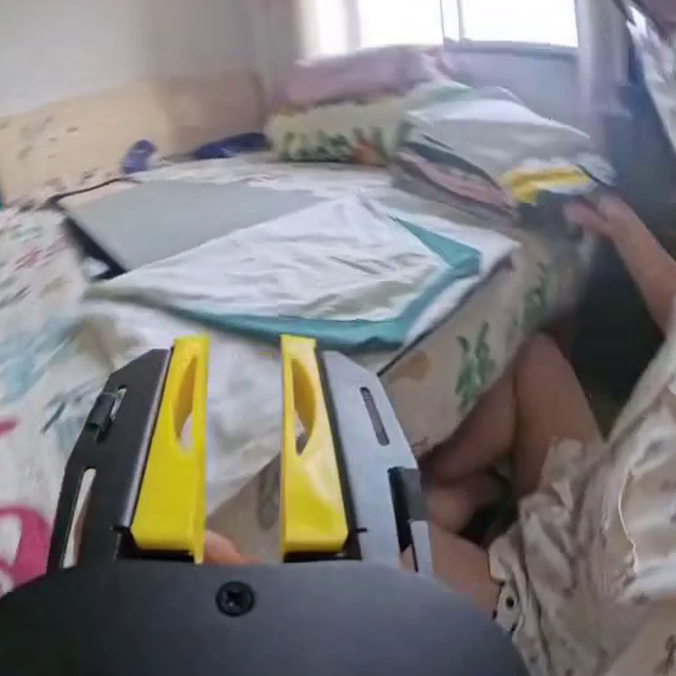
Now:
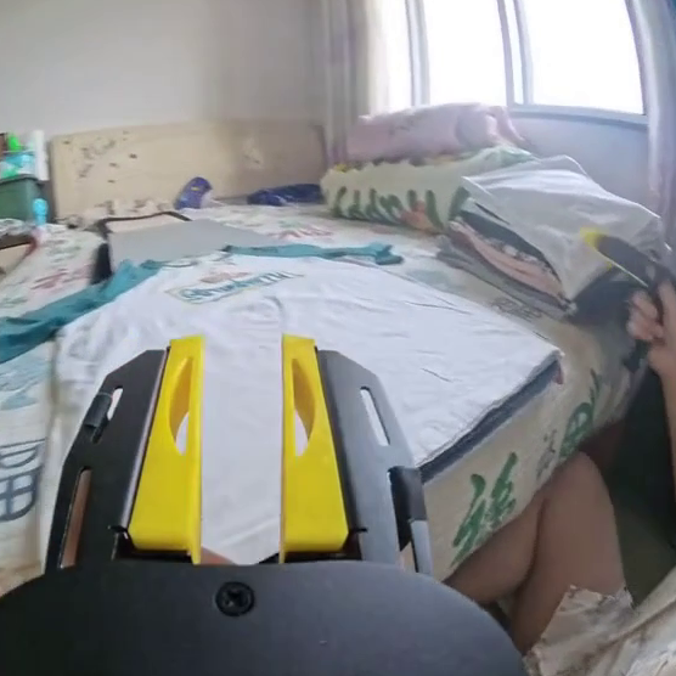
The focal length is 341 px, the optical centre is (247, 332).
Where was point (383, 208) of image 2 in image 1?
[331, 147]
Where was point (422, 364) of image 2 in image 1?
[404, 263]
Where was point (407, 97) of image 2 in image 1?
[342, 40]
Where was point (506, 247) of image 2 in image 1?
[452, 170]
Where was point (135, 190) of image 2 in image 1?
[79, 162]
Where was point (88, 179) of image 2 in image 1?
[29, 159]
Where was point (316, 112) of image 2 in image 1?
[249, 62]
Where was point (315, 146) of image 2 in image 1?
[252, 94]
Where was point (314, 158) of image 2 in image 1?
[252, 106]
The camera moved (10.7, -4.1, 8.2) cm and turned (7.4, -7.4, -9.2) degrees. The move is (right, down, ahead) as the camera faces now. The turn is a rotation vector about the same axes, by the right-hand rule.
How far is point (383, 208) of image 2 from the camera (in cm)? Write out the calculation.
In image 1: (331, 147)
Lens distortion: too large to triangulate
Depth by eye: about 159.2 cm
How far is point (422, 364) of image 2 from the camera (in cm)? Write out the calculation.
In image 1: (404, 263)
Lens distortion: too large to triangulate
Depth by eye: about 41.2 cm
